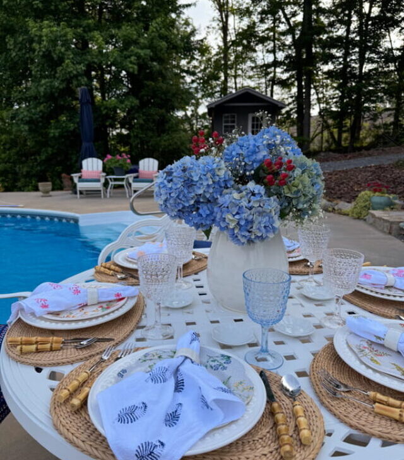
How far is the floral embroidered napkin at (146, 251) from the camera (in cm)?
155.9
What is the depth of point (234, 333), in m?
0.977
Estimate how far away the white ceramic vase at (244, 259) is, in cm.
103.2
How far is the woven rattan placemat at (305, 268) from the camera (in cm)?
152.7
